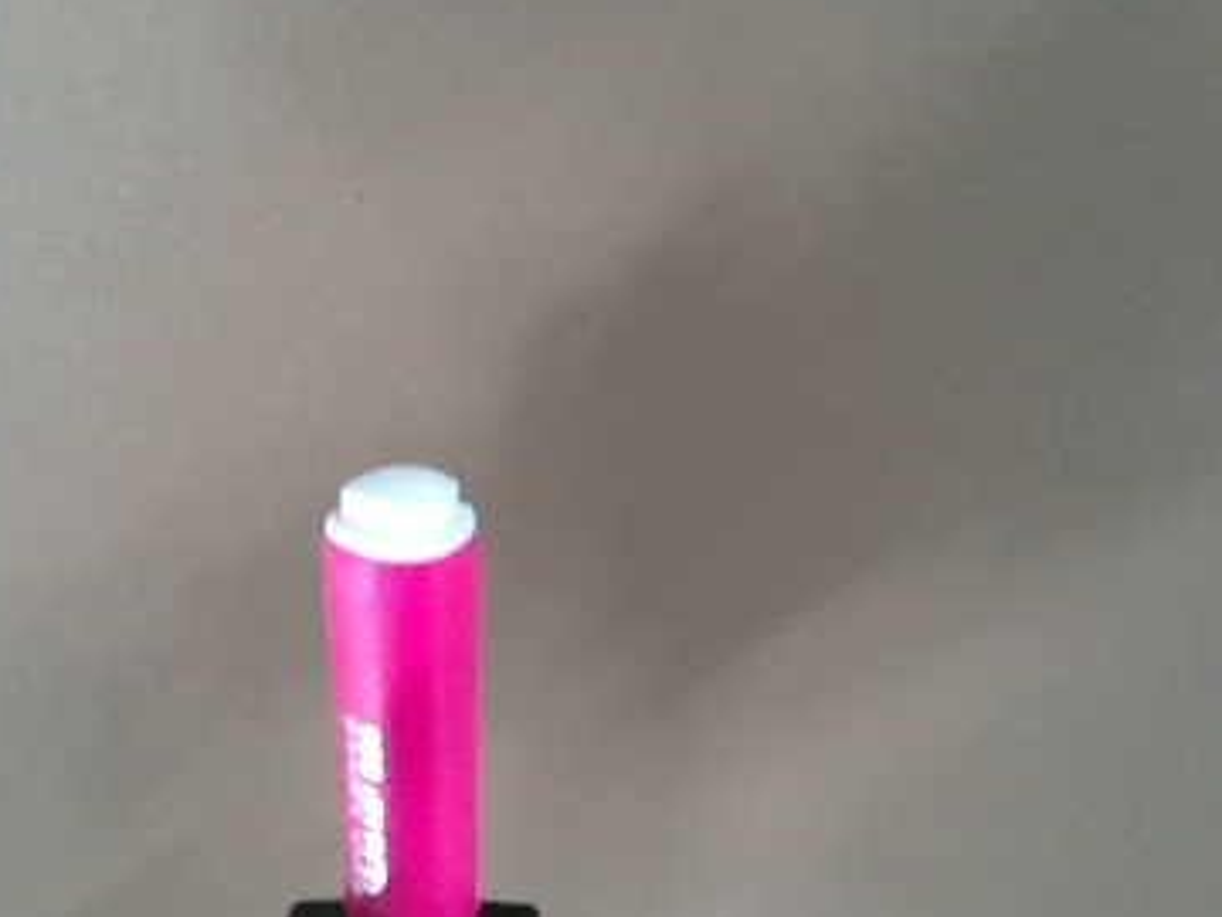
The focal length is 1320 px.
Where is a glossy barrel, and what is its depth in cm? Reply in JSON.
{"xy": [395, 772], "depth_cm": 13.2}
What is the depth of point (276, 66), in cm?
19.4
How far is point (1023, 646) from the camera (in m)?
0.241
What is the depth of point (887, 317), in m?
0.217
